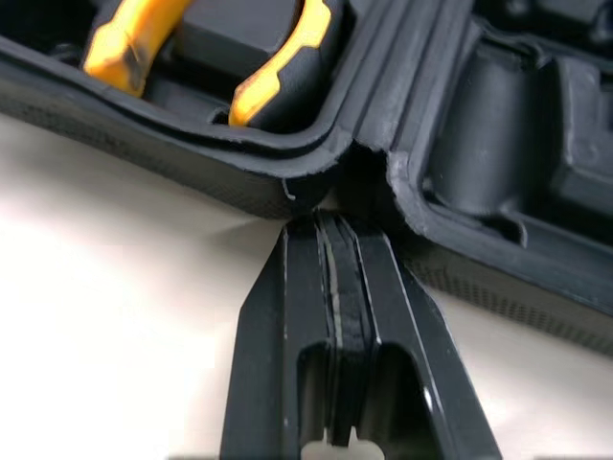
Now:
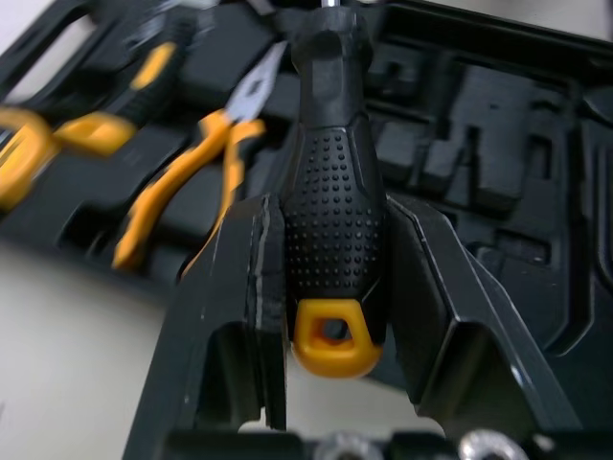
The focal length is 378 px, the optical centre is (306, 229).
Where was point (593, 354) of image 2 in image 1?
out of view
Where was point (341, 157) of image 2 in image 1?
moved
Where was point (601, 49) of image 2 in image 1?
out of view
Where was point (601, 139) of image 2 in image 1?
out of view
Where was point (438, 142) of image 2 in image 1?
out of view
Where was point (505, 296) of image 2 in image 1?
on the gripper
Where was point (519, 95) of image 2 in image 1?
out of view
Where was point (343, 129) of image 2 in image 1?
moved
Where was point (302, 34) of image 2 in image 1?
out of view
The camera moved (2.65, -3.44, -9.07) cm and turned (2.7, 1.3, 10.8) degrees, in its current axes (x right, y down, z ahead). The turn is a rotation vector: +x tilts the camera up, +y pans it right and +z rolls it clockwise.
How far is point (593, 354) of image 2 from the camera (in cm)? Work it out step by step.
Match in image 1: out of view, so can't triangulate
Depth ≈ 15.6 cm
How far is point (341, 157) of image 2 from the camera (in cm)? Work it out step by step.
Match in image 1: it moved, so can't triangulate
Depth ≈ 8.0 cm
